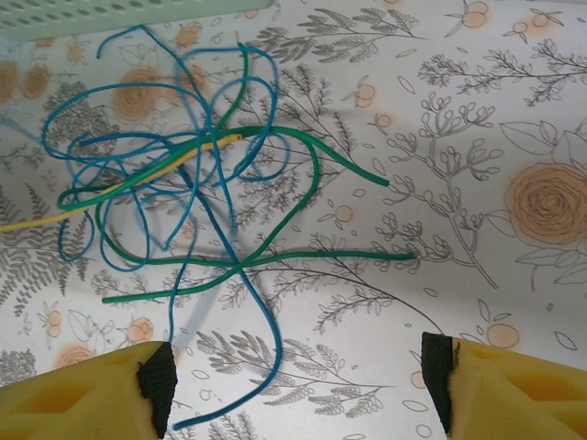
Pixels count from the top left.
[request] Which way, left or right, should the white perforated plastic basket at (25, 18) be dragged across the image to reach the floral table cover at (453, 98)?
Options: left | right
[reply] right
[request] If someone slid the floral table cover at (453, 98) over to the white perforated plastic basket at (25, 18), would it travel up or down in the frame?
Options: up | down
[reply] up
